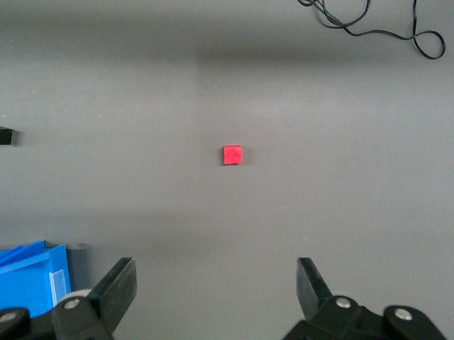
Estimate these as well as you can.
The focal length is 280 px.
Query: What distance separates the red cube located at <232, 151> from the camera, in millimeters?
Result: 574
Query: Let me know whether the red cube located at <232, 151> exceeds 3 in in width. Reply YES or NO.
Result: NO.
